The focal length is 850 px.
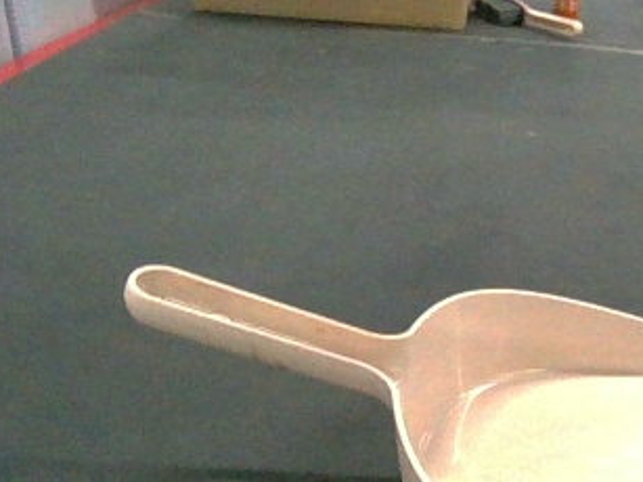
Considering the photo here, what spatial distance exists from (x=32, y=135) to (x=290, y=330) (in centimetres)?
61.4

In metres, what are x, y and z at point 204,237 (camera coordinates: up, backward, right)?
(0.001, -0.692, -0.090)

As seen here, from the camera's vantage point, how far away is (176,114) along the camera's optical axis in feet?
3.291

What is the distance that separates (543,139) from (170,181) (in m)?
0.407

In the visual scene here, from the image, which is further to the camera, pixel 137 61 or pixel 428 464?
pixel 137 61

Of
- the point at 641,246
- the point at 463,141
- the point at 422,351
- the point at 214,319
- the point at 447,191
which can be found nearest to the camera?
the point at 214,319

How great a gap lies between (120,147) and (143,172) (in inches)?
3.08

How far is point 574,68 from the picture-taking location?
1251 mm

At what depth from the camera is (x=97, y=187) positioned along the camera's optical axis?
0.794 metres

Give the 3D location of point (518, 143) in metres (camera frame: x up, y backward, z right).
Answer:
(0.107, -0.921, 0.216)

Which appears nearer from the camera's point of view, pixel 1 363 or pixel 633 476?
pixel 633 476

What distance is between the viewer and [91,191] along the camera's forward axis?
784mm

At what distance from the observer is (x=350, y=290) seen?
606 millimetres

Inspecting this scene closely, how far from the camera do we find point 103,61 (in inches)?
48.06

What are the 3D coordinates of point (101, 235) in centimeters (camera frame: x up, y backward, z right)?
(0.2, -69.7, -16.8)

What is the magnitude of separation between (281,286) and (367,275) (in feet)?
0.209

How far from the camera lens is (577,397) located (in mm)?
464

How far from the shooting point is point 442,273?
0.631m

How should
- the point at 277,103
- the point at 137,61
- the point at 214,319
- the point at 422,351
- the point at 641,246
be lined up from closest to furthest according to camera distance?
the point at 214,319, the point at 422,351, the point at 641,246, the point at 277,103, the point at 137,61

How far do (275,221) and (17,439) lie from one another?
1.034 feet

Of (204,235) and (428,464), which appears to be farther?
(204,235)

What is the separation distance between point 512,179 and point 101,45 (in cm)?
73.2

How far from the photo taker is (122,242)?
68.8 centimetres
